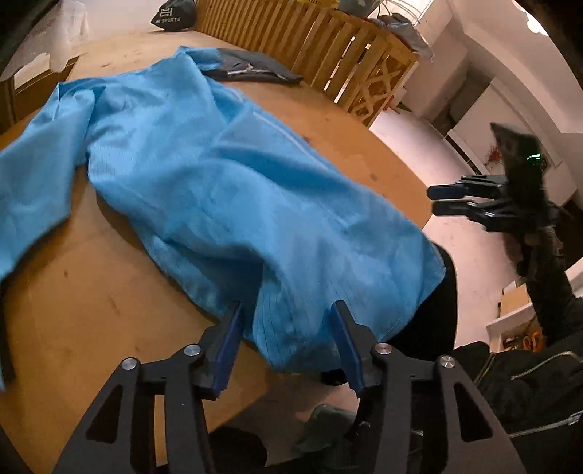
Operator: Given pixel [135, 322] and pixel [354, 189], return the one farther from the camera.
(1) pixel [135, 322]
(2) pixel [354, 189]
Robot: 2
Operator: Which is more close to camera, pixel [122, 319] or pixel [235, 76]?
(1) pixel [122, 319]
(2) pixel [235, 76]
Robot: 1
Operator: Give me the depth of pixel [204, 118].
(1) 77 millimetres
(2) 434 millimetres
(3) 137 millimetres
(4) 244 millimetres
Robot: 4
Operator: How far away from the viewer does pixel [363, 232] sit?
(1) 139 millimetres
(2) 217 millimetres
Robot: 2
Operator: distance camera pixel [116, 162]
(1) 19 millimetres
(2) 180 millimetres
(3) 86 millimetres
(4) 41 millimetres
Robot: 2
